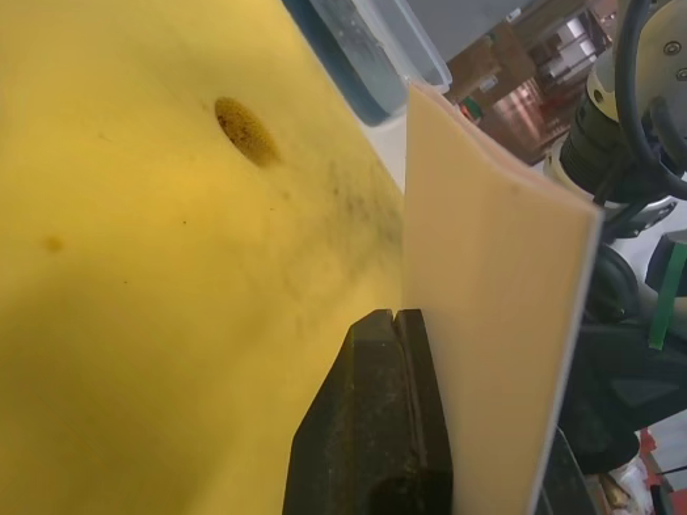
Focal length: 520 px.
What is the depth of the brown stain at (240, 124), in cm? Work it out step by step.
Real span ≈ 3.8 cm
Opposite edges: (220, 98), (270, 162)
Span in the image = √((270 − 220)² + (162 − 98)²) = 81 px
Distance = focal length × real span / span in the image = 520 × 3.8 / 81 = 24.4 cm
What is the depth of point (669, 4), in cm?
18.7
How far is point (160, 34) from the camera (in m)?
0.23
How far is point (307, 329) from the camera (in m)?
0.22
